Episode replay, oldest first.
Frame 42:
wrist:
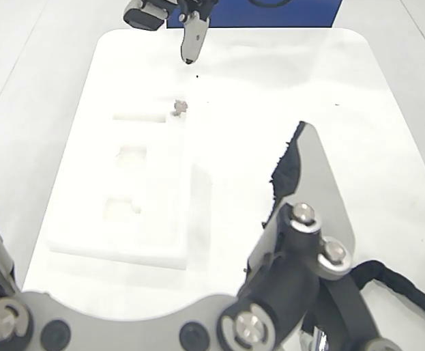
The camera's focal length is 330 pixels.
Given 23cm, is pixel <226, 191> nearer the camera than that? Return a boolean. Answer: false
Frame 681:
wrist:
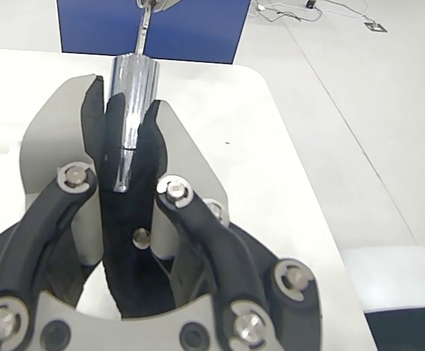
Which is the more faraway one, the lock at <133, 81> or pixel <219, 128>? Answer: pixel <219, 128>
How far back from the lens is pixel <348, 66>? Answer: 199.4cm
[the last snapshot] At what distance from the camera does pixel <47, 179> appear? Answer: 8.6cm
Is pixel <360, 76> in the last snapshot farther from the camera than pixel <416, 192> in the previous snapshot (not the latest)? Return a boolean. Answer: true
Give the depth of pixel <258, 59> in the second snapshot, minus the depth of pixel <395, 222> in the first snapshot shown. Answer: 132.2cm
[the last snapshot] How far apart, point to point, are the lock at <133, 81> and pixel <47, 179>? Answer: 5.2cm
